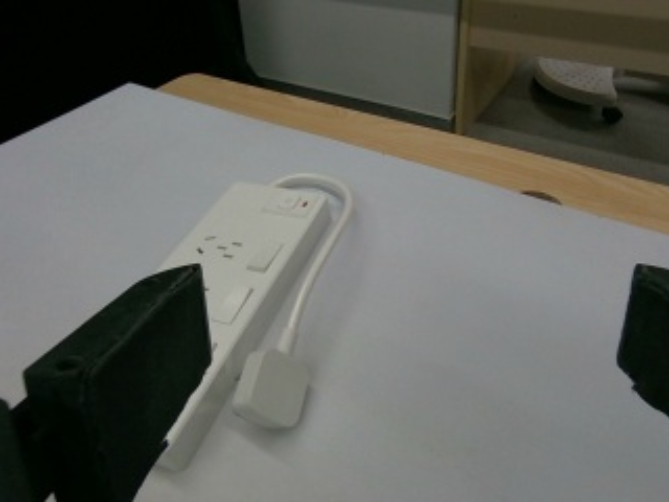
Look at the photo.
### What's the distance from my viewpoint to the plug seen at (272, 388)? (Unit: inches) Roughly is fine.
9 in

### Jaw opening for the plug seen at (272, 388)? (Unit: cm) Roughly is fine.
4 cm

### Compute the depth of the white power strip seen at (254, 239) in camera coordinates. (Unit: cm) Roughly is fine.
33 cm

